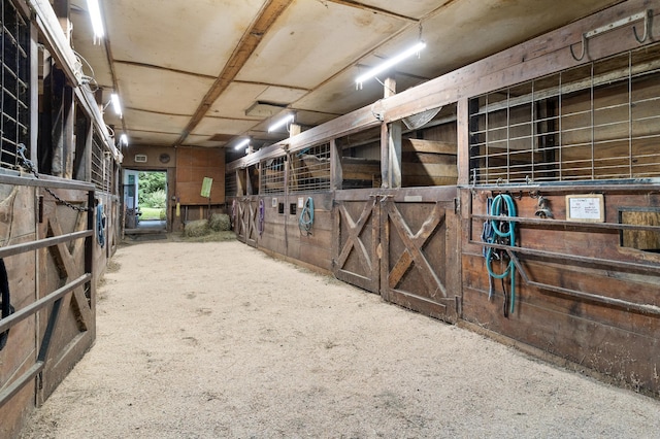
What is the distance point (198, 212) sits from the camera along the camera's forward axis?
1126cm

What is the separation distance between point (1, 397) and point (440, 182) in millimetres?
4495

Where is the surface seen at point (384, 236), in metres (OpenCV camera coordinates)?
(0.61, 0.19, 4.02)

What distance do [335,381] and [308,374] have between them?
189 mm

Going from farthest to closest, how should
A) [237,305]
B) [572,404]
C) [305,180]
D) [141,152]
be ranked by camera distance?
[141,152] > [305,180] > [237,305] > [572,404]

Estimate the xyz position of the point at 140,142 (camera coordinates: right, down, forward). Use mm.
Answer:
(-5473, -2222, 10281)

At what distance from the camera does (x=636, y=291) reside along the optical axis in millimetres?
1946

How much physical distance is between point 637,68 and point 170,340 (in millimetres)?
4843

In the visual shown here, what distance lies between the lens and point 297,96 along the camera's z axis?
5645 mm

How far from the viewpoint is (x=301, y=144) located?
5.99 meters

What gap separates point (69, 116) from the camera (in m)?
3.04

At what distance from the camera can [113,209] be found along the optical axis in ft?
24.3

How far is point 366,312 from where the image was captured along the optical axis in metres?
3.51

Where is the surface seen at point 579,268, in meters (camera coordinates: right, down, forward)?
(1.55, 0.31, 2.22)

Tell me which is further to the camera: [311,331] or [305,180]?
[305,180]

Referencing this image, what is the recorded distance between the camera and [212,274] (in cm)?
530

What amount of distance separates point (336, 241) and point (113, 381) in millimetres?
3246

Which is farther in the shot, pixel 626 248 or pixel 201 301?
pixel 201 301

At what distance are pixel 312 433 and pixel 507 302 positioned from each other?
1.77 meters

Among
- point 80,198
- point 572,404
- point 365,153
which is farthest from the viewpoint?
point 365,153

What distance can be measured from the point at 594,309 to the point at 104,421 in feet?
9.02

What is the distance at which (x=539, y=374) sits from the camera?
221cm
